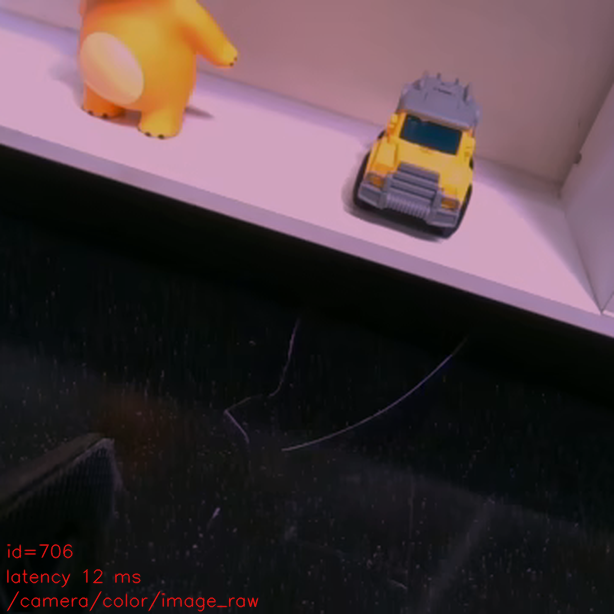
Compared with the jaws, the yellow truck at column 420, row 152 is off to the right.
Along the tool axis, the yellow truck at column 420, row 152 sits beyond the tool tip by 9.1 inches.
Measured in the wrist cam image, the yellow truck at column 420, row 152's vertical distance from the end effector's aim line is 0.7 inches up.
